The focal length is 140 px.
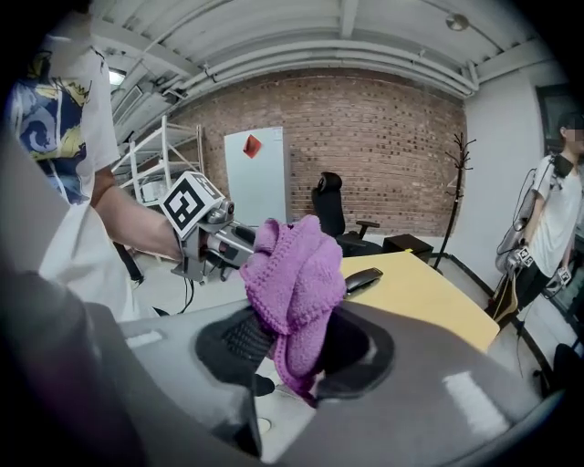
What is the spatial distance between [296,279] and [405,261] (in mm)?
749

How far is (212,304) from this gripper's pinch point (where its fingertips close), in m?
1.497

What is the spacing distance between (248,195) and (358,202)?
126.8 centimetres

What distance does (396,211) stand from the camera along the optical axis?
1.548 meters

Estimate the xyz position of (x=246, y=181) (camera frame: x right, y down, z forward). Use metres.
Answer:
(-0.412, -0.412, 1.085)

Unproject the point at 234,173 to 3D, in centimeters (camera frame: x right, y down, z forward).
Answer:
(-52.7, -48.7, 106.6)

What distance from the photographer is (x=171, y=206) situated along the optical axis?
141 millimetres

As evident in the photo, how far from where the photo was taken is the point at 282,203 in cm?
113.3

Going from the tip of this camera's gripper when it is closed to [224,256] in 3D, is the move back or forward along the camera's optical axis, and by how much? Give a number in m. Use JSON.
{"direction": "forward", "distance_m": 0.066}

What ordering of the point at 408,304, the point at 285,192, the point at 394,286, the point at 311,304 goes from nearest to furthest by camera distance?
the point at 311,304 < the point at 408,304 < the point at 394,286 < the point at 285,192

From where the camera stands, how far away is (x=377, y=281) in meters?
0.467

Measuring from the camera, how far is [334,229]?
4.137ft

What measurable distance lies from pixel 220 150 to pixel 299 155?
42.98 inches

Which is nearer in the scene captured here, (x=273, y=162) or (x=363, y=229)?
(x=273, y=162)

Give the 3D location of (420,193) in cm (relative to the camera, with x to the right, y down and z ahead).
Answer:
(161.9, -48.2, 139.7)

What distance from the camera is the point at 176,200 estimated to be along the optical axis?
5.56 inches

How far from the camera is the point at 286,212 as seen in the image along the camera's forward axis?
4.033ft

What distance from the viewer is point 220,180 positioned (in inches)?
68.14

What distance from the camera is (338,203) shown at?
132.7 cm

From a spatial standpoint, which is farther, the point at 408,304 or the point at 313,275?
the point at 408,304

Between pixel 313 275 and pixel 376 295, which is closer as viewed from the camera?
pixel 313 275

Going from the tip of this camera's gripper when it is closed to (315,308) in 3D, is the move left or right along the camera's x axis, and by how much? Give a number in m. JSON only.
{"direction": "right", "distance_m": 0.019}

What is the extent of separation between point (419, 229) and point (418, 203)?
1.267 feet

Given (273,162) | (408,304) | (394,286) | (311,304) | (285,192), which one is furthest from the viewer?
(285,192)

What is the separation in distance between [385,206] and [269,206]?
1.423 m

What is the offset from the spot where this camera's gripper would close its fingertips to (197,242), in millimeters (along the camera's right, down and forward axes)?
(-116, -39, 44)

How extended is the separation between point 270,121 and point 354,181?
4.056ft
